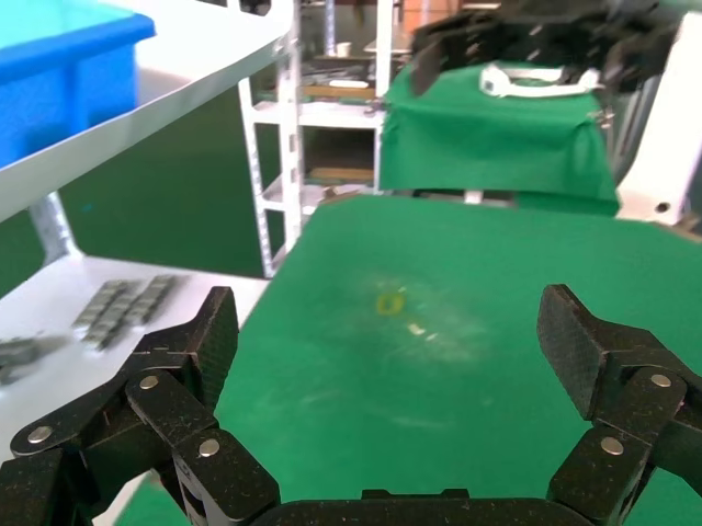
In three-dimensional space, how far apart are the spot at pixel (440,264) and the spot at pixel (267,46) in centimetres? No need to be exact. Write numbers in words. Thirty-three centimetres
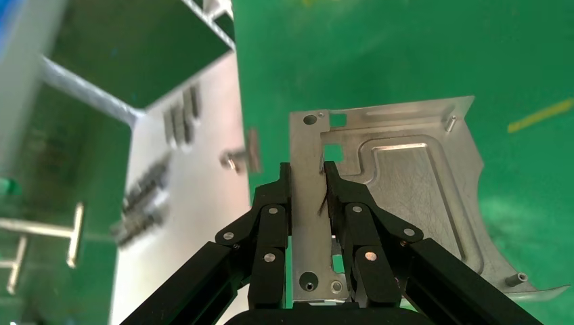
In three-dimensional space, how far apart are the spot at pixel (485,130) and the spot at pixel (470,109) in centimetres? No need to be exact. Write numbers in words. Three centimetres
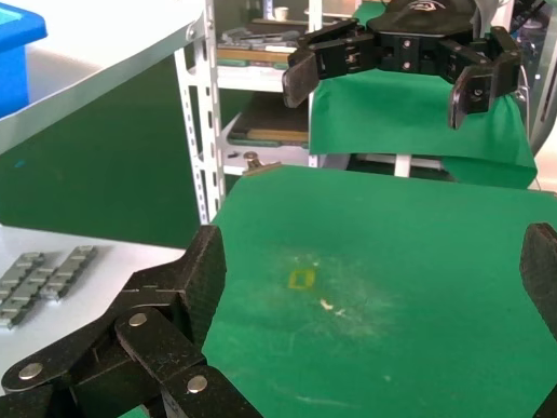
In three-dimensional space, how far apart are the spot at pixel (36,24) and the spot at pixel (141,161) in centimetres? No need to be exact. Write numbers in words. Two hundred twelve centimetres
